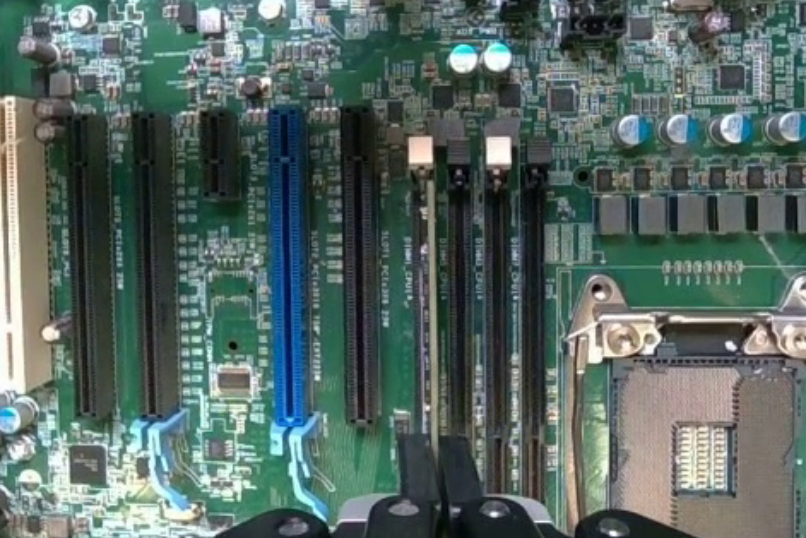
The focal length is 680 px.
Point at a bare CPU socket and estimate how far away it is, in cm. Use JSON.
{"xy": [709, 429], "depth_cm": 18.7}
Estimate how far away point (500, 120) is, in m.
0.191
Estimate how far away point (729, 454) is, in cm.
18.7
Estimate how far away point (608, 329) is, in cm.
18.6
